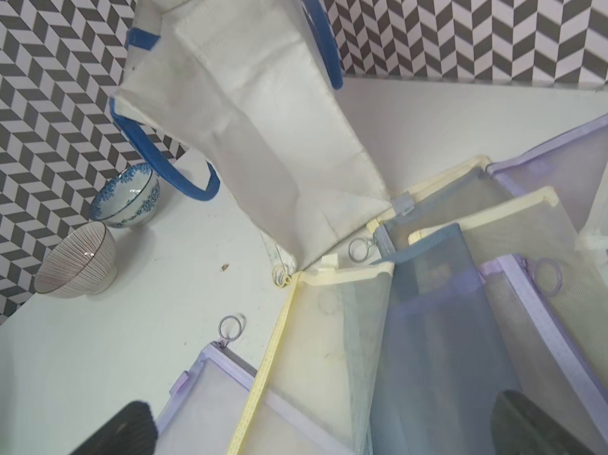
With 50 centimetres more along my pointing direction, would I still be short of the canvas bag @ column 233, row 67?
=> No.
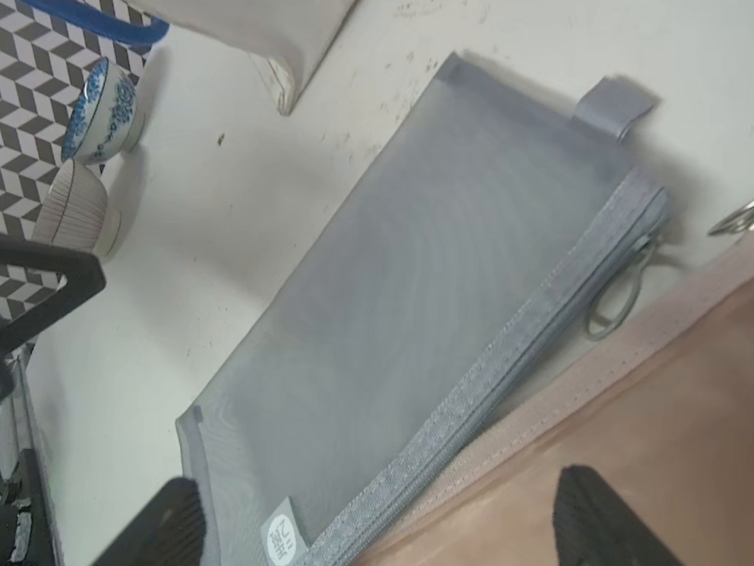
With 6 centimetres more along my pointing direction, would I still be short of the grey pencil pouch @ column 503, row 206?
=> Yes.
